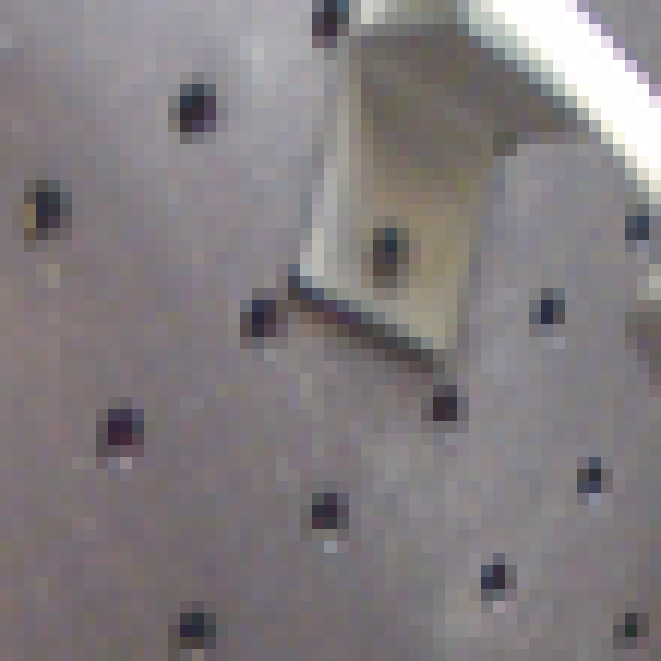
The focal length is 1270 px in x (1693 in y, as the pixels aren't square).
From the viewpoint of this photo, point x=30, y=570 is 16.0 centimetres away.
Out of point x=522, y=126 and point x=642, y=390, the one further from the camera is point x=642, y=390.
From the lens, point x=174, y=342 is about 17.1 centimetres away.
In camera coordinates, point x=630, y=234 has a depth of 22.7 centimetres.
